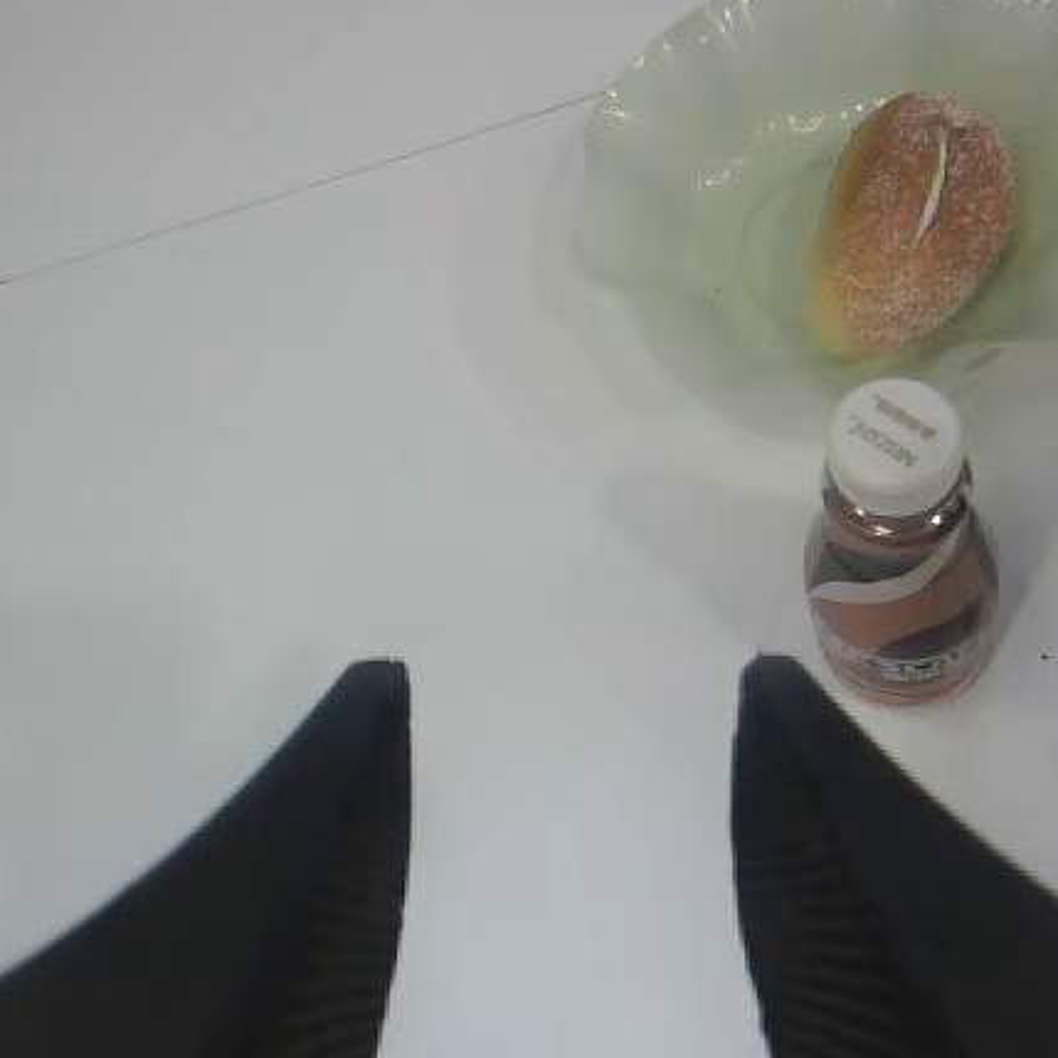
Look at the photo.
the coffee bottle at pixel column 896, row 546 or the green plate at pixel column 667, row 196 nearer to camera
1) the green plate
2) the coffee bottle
2
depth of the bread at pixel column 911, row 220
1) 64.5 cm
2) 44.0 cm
2
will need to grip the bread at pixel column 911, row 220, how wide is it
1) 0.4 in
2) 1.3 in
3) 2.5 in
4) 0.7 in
3
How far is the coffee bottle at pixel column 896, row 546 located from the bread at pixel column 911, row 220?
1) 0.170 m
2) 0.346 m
1
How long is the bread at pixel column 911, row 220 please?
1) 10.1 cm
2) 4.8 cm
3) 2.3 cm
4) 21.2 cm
1
